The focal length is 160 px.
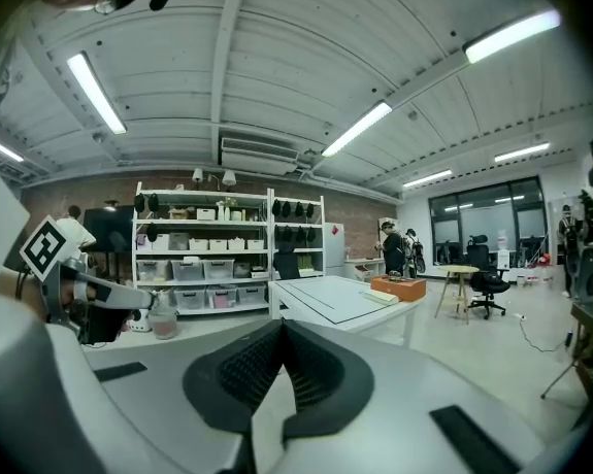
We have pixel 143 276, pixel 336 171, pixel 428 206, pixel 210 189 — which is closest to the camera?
pixel 143 276

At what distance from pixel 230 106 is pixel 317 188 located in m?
2.540

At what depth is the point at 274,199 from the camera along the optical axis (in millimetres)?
2471

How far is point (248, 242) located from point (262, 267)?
17.35 inches

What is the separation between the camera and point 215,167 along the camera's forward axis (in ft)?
8.484

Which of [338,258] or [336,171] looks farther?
[336,171]

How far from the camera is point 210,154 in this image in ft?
8.588

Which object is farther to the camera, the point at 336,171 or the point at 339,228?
the point at 336,171

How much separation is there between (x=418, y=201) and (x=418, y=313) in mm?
4074

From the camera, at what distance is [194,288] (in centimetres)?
192.3

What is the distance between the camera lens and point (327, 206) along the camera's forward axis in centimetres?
378.4

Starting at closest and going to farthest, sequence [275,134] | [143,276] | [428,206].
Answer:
[143,276]
[275,134]
[428,206]

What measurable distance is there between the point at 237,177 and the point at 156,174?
5.351 ft

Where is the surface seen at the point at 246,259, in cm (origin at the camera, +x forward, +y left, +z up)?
(271.6, 89.7, -40.2)

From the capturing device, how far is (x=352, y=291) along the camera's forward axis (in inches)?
32.44

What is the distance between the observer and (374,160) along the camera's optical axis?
3.101 meters

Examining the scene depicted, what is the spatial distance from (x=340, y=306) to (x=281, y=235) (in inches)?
75.28

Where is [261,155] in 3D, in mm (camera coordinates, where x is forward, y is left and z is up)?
(2455, 582, 1407)

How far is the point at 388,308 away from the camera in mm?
539

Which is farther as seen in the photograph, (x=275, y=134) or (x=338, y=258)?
(x=338, y=258)

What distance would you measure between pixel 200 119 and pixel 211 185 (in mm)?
1224

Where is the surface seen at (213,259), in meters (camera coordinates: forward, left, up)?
(2.324, 1.344, -0.358)

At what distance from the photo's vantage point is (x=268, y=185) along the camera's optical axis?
124.37 inches
